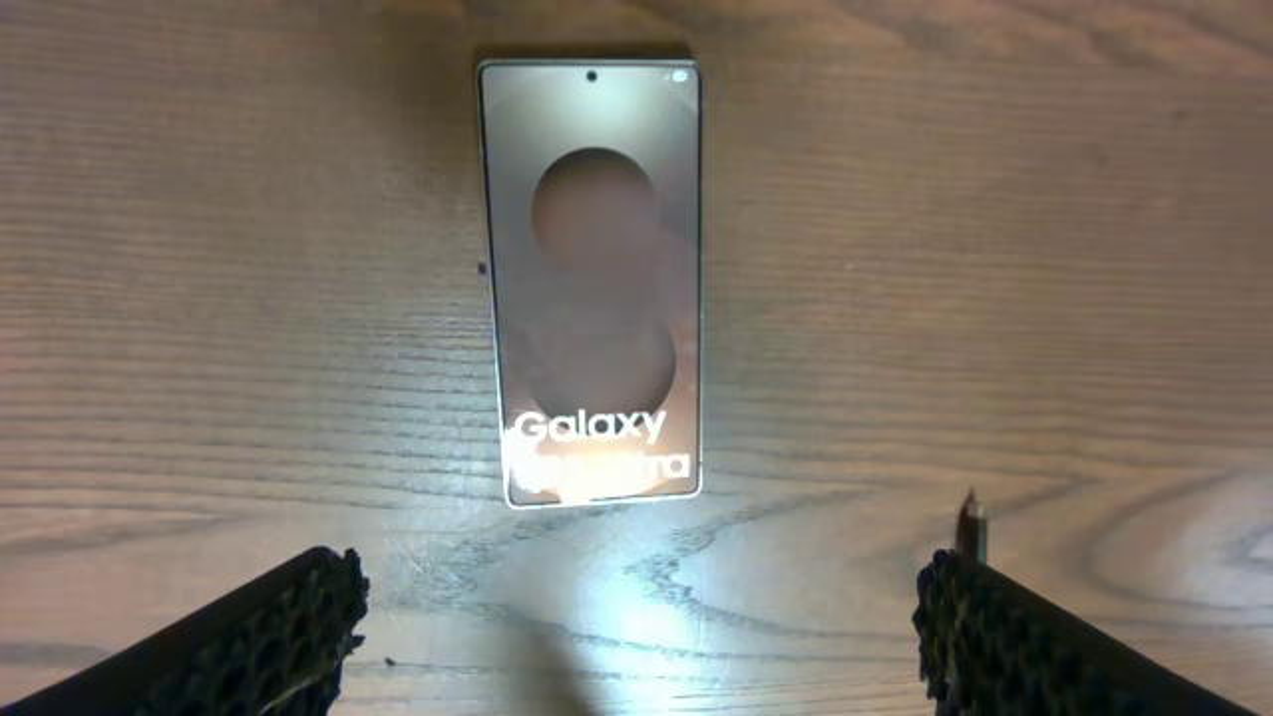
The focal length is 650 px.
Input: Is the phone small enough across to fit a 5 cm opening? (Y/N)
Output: N
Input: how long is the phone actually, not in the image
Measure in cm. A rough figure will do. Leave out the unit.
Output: 16
